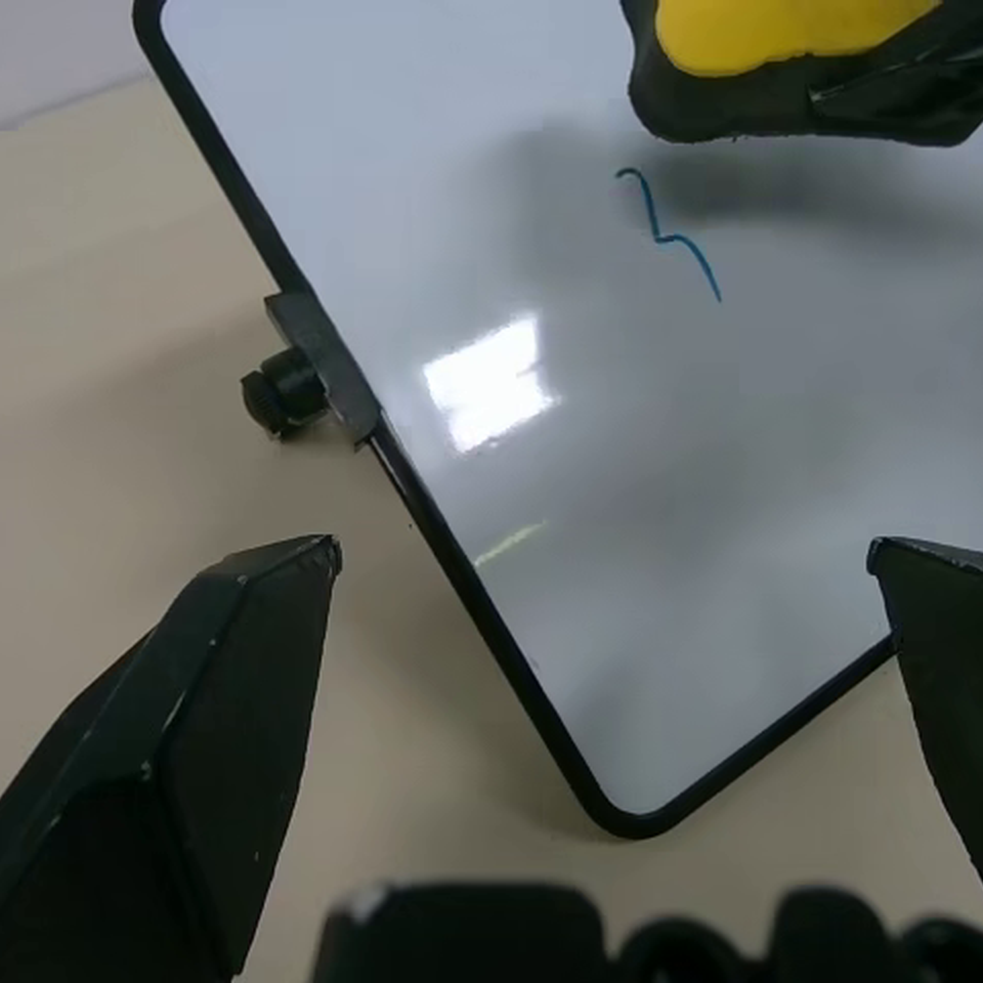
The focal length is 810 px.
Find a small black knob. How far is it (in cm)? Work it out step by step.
Location: (285, 398)
Endpoints: (262, 362), (304, 425)
Span in the image = √((304 - 262)² + (425 - 362)²) = 76 px
Real span ≈ 1.4 cm
Distance = focal length × real span / span in the image = 810 × 1.4 / 76 = 14.9 cm
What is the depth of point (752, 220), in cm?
18.7
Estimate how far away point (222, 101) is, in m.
0.161
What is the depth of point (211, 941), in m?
0.066
